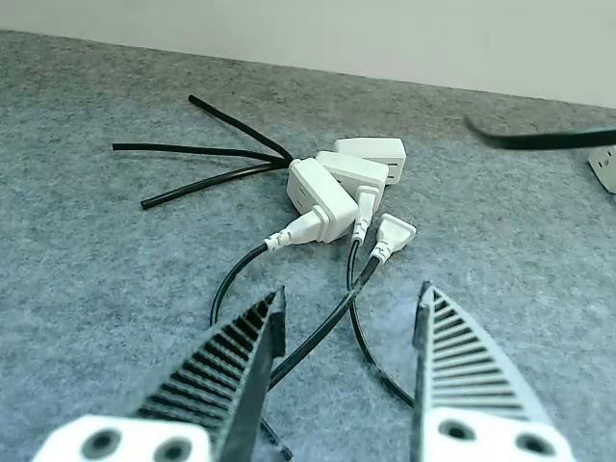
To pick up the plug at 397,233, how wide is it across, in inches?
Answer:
Roughly 0.7 inches
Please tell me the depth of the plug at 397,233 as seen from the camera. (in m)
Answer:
Roughly 0.261 meters
